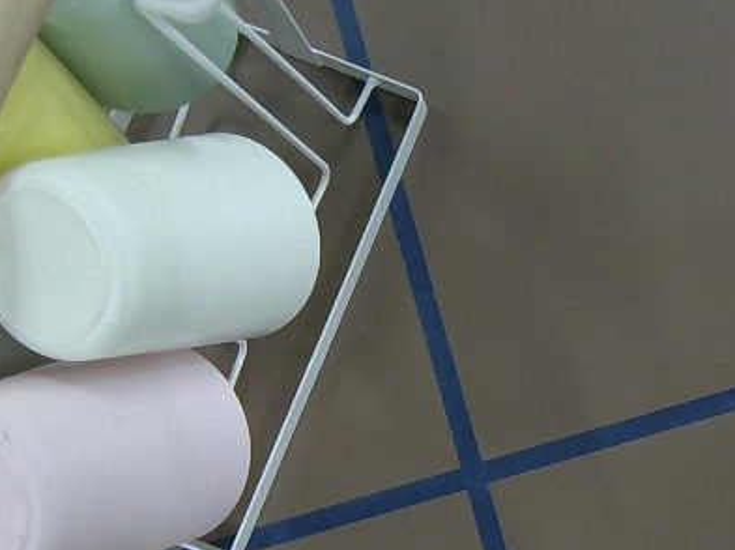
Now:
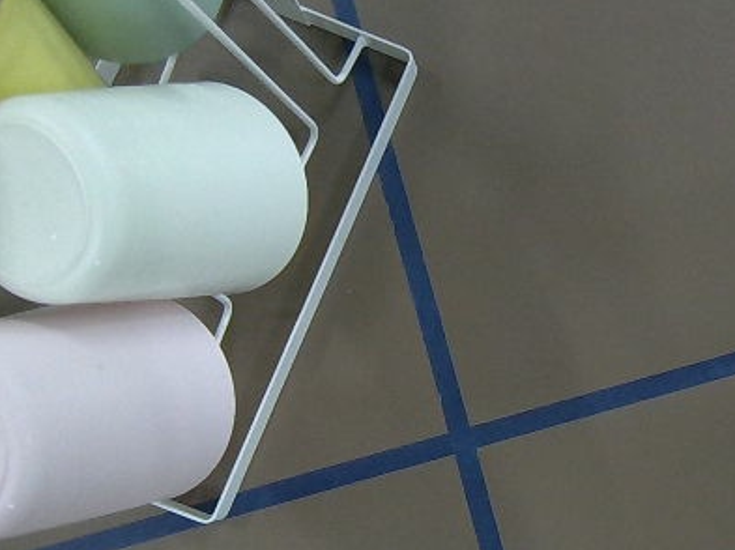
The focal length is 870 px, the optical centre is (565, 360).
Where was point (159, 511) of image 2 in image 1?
[178, 549]
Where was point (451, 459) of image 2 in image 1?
[463, 494]
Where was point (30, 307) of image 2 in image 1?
[51, 363]
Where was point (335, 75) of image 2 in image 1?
[346, 117]
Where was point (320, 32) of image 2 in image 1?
[331, 73]
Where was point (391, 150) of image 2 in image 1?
[402, 190]
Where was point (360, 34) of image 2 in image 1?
[370, 75]
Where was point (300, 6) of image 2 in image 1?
[311, 49]
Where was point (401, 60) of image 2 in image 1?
[411, 100]
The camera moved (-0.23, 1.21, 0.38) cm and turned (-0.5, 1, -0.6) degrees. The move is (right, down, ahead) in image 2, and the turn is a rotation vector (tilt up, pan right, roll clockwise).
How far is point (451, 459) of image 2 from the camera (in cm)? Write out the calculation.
Same point in image 1: (463, 494)
Lens distortion: small
Without the rotation = (463, 494) rotated by (0.5, -1, 0.6) degrees = (446, 485)
Parallax in y = 485 - 459 = 26 px
Pixels from centre = 485 - 360 = 125 px
Depth = (focal length · move down - pixels from centre · move ahead) / parallax = (870 · 1.21 - 125 · 0.38) / 26 = (1052.7 - 47.5) / 26 = 1005.2 / 26 = 38.7 cm
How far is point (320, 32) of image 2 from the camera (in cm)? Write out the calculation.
Same point in image 1: (331, 73)
Lens distortion: small
Without the rotation = (331, 73) rotated by (0.5, -1, 0.6) degrees = (317, 61)
Parallax in y = 61 - 32 = 29 px
Pixels from centre = 61 - 360 = -299 px
Depth = (focal length · move down - pixels from centre · move ahead) / parallax = (870 · 1.21 - (-299) · 0.38) / 29 = (1052.7 - (-113.62)) / 29 = 1166.32 / 29 = 40.2 cm
